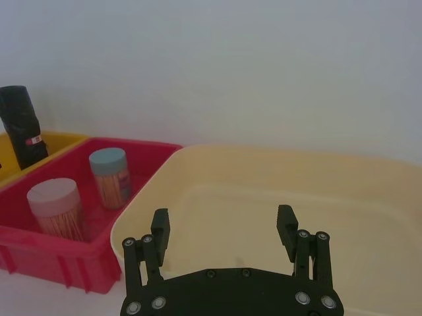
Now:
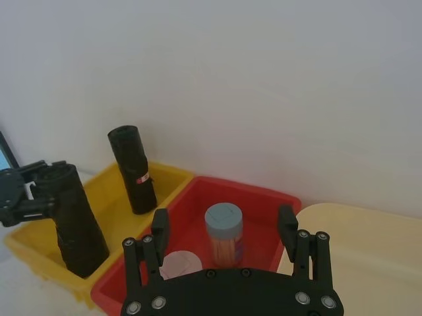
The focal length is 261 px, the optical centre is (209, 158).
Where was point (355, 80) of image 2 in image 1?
[206, 34]
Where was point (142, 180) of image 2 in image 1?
[33, 141]
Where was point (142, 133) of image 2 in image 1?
[35, 100]
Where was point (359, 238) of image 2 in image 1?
[229, 173]
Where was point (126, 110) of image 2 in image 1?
[16, 76]
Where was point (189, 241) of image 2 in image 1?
[81, 195]
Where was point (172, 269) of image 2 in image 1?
[46, 190]
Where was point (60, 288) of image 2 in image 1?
out of view
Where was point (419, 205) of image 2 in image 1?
[267, 138]
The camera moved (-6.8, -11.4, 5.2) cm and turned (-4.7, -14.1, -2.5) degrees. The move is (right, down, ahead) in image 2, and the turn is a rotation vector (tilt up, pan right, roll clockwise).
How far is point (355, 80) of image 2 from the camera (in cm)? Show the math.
Same point in image 1: (206, 34)
Lens distortion: small
Corrected for the turn = (206, 34) rotated by (4.7, 14.1, 2.5) degrees = (279, 4)
Shift in x = 279 - 355 = -76 px
Pixels from centre = 279 - 209 = 70 px
Depth = (focal length * move right - pixels from centre * move ahead) / shift = (261 * (-6.8) - 70 * 5.2) / (-76) = (-1774.8 - 364) / (-76) = -2138.8 / (-76) = 28.1 cm
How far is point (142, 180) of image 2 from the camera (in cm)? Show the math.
Same point in image 1: (33, 141)
Lens distortion: small
Corrected for the turn = (33, 141) rotated by (4.7, 14.1, 2.5) degrees = (115, 117)
Shift in y = 117 - 180 = -63 px
Pixels from centre = 117 - 158 = -41 px
Depth = (focal length * move down - pixels from centre * move ahead) / shift = (261 * (-11.4) - (-41) * 5.2) / (-63) = (-2975.4 - (-213.2)) / (-63) = -2762.2 / (-63) = 43.8 cm
